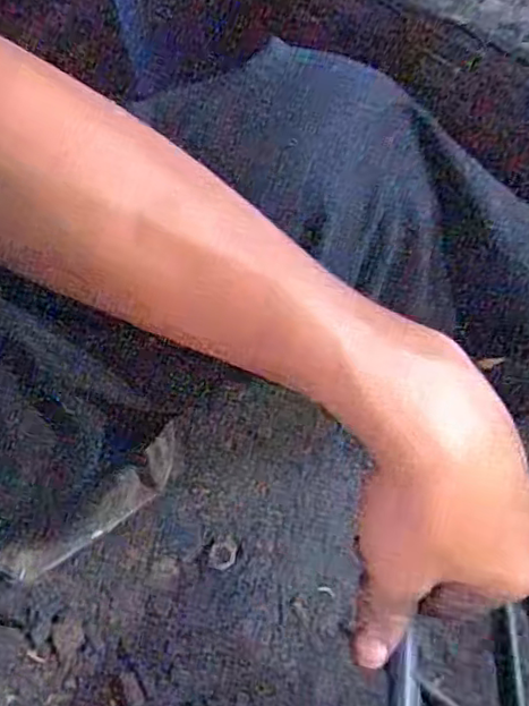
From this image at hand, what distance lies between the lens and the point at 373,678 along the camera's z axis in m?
0.594

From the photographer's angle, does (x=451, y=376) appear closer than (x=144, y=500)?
Yes

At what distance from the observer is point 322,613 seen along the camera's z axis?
0.621 metres

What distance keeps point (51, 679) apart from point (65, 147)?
513 millimetres

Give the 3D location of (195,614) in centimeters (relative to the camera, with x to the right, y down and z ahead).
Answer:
(-6.6, 23.5, 62.9)

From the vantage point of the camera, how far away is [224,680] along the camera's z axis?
605 mm

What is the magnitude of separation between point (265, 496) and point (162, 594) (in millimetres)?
129

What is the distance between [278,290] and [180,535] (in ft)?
1.499

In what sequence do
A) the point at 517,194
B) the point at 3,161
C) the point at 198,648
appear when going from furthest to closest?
1. the point at 198,648
2. the point at 517,194
3. the point at 3,161

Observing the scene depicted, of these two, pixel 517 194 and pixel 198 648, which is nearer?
pixel 517 194

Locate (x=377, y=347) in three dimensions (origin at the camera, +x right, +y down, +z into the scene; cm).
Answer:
(3.8, -0.2, 24.7)

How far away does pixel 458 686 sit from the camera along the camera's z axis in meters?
0.601

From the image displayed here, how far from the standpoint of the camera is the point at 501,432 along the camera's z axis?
0.259m

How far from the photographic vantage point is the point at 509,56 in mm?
392

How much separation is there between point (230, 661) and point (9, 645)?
0.636ft

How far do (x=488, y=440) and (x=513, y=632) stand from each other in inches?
17.31

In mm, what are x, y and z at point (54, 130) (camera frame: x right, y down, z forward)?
(-76, -80, 239)

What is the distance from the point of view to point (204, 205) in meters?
0.251

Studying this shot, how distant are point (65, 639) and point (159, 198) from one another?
0.499 meters

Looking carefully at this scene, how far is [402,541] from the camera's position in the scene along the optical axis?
0.271m

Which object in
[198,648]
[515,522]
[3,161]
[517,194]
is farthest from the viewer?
[198,648]

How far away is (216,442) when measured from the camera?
26.13 inches
